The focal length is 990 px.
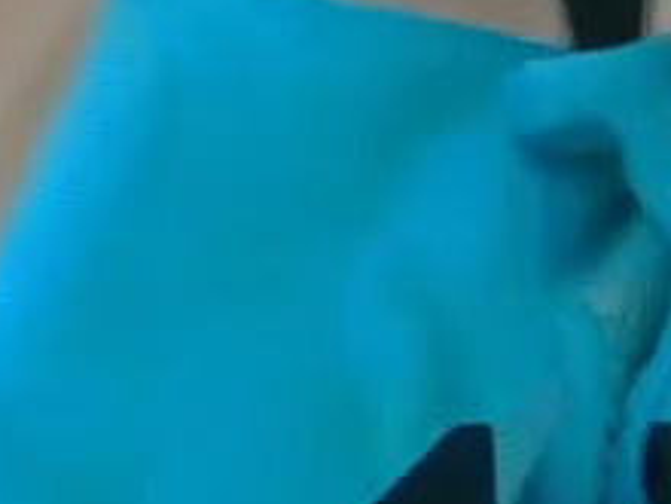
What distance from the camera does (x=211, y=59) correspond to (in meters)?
0.235

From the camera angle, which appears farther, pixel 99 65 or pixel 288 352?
pixel 99 65

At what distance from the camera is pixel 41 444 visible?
188 mm

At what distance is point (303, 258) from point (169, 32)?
65 millimetres

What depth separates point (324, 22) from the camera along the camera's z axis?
9.59 inches

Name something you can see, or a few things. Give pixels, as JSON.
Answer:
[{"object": "raised ridge", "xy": [605, 267]}]

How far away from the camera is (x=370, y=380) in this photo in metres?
0.201

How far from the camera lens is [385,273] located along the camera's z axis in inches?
8.38

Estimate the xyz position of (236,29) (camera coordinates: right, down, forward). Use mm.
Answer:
(-22, -52, 241)

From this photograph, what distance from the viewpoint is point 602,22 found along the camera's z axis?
0.192 metres

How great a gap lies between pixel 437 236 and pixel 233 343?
0.164 ft

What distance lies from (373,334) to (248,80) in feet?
0.224

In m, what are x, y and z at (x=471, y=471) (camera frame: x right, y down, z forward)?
(0.013, 0.020, 0.090)

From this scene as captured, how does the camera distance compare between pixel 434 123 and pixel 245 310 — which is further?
pixel 434 123

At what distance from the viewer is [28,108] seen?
0.781 feet

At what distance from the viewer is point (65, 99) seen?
238 millimetres

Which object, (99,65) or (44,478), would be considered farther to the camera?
(99,65)

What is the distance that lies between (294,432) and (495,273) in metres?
0.055
